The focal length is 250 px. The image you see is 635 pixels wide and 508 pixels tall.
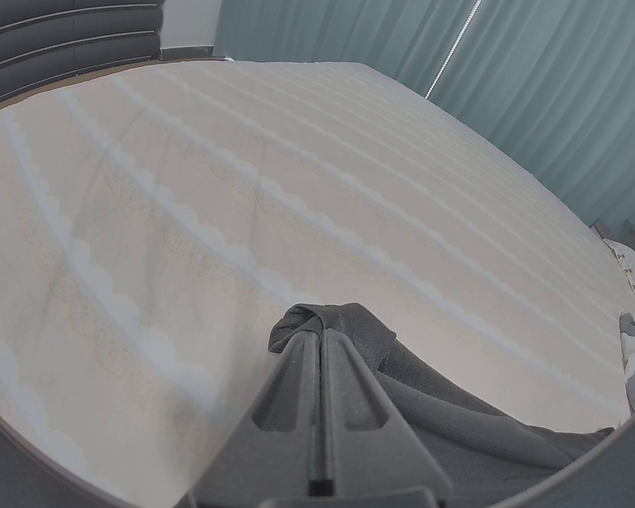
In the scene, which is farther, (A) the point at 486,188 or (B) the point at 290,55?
(B) the point at 290,55

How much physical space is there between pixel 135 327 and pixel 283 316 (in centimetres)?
8.7

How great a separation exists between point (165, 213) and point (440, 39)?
144.1 centimetres

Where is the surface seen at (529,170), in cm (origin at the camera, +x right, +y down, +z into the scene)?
(116.2, -40.7, 101.3)

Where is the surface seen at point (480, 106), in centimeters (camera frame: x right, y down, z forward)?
(84.5, -72.6, 96.1)

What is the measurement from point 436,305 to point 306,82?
0.502 m

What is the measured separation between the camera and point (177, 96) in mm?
259

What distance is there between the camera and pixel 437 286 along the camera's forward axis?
219mm

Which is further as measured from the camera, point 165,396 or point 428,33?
point 428,33

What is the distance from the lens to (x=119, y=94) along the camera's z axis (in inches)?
8.70

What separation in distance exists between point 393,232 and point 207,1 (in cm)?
209.9

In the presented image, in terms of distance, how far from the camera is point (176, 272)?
14.6 centimetres

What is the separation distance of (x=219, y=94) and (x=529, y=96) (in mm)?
1398

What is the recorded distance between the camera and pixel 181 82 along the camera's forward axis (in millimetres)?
282

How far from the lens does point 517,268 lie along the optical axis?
0.293 metres

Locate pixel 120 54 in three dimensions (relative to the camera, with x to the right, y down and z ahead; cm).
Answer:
(-126.9, -118.3, 95.5)

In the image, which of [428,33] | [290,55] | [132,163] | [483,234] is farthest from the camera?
[290,55]

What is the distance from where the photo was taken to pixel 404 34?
92.2 cm

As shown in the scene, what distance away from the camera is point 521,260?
12.27 inches

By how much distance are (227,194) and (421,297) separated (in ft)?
0.615

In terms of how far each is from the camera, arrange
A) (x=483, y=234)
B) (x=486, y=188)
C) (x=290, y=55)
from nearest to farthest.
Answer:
(x=483, y=234), (x=486, y=188), (x=290, y=55)

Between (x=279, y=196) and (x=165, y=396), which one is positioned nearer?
(x=165, y=396)

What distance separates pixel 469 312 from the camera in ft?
0.696
